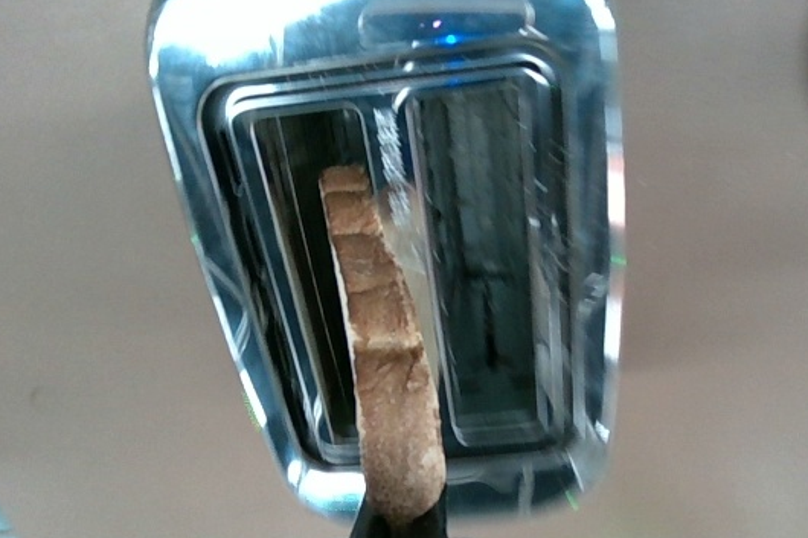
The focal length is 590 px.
Q: Does the slice fit in 3.7cm of space side to side? Yes or no?
A: Yes
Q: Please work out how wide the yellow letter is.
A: The camera can't see the yellow letter from here.
